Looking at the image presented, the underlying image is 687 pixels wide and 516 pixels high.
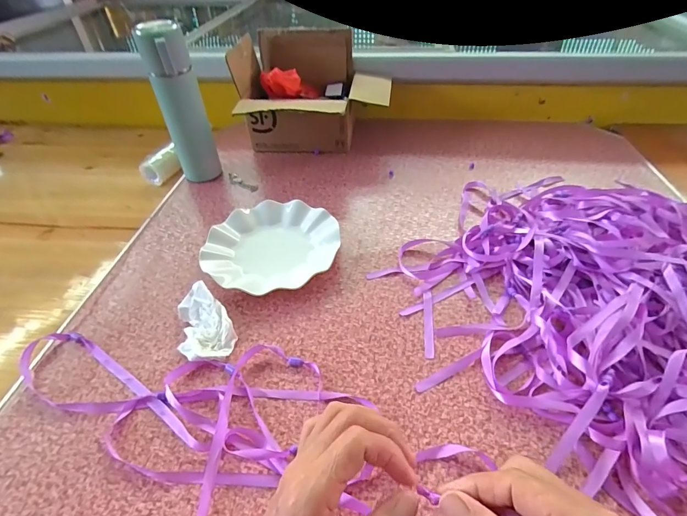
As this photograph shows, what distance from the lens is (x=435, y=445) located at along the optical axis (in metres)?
0.34

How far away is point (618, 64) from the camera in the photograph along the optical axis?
0.78 m

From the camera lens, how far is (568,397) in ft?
1.15

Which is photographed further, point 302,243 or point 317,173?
point 317,173

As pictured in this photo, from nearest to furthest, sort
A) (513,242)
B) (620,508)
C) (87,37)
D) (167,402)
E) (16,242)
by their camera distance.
(620,508)
(167,402)
(513,242)
(16,242)
(87,37)

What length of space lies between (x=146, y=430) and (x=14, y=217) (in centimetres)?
89.3

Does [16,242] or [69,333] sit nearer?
[69,333]

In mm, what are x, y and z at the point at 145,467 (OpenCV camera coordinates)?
(-177, 187, 333)

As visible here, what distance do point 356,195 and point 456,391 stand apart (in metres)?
0.36

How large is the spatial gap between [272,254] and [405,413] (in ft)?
0.90

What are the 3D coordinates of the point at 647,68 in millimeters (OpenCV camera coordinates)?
(619, -386, 761)

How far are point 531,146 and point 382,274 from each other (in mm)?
466

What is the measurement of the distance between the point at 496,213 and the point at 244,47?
1.713ft

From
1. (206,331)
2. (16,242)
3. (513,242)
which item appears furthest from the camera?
(16,242)

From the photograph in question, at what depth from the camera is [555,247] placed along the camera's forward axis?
1.497 ft

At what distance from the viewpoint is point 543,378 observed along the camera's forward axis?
1.194ft

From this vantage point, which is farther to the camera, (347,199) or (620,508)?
(347,199)

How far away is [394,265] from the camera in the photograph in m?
0.50

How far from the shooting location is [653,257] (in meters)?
0.44

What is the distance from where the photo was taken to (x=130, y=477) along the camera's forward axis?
328 millimetres

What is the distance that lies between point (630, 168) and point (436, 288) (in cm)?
47.1

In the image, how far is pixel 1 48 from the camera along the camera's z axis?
2.869 feet

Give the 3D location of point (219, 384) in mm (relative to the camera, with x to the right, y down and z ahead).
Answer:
(-129, 132, 388)
